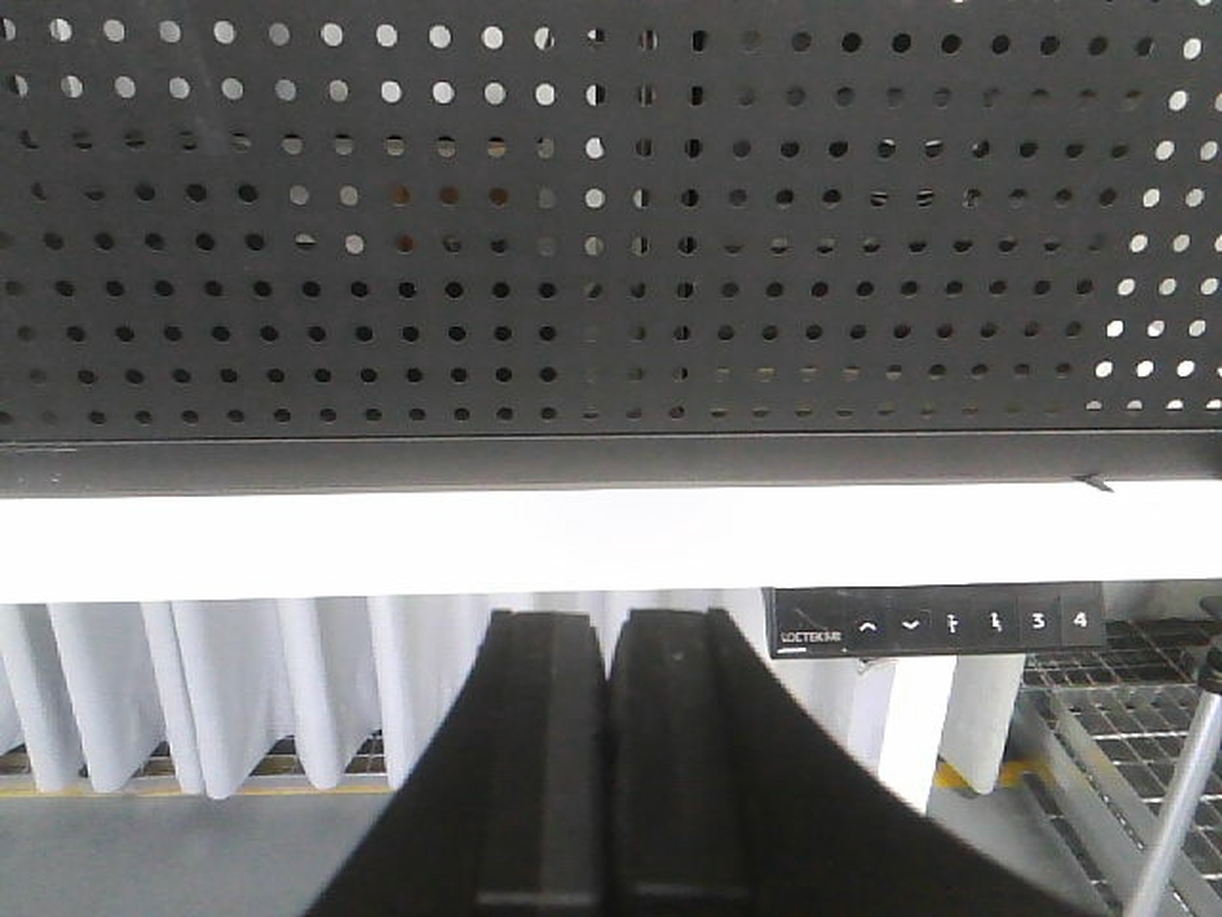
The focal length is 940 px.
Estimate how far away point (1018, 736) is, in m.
1.364
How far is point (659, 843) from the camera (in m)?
0.072
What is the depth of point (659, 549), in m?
0.357
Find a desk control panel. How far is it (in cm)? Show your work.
Pixel: (934, 621)
Edge pixels: (767, 624), (1106, 618)
Span in the image = sqrt((1106 - 767)**2 + (624 - 618)**2) = 339 px
Physical span ~ 13.7 cm
Depth = focal length * physical span / span in the image = 940 * 13.7 / 339 = 38.0 cm
